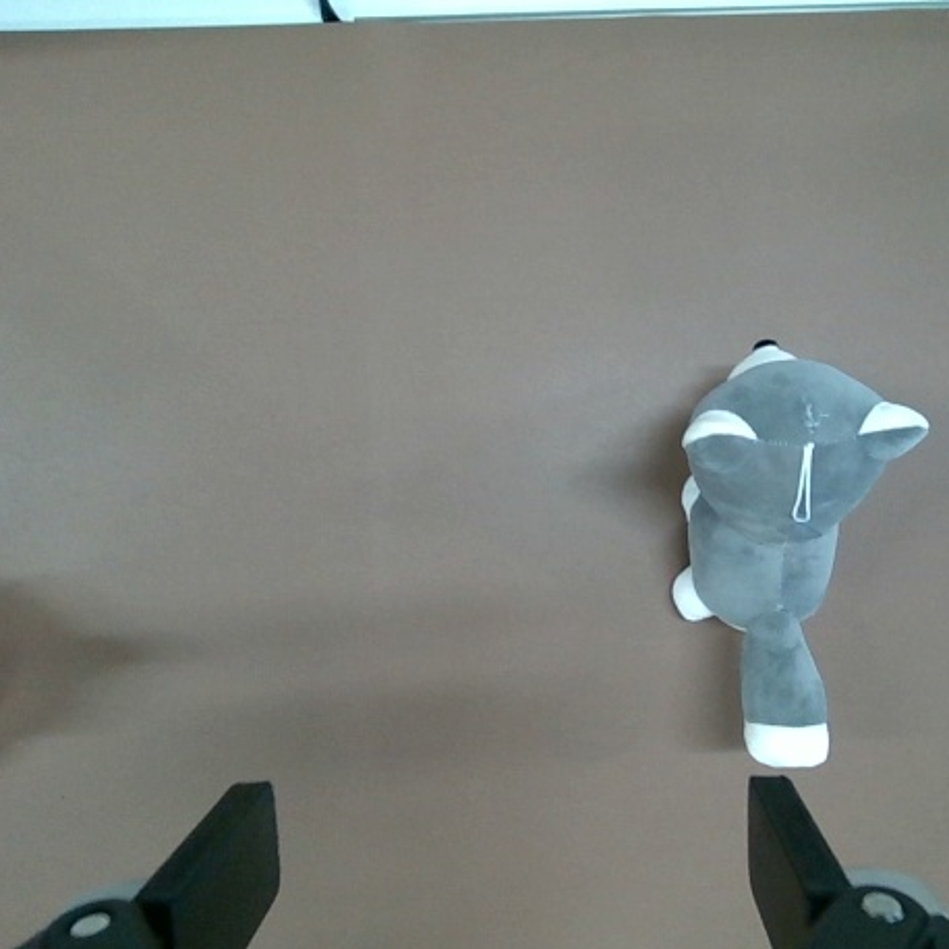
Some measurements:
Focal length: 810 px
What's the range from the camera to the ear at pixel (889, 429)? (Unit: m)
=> 0.452m.
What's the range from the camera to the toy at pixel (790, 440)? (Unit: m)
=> 0.453m.
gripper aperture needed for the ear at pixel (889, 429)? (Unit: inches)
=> 1.3in.
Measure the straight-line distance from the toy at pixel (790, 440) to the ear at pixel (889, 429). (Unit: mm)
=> 56mm.
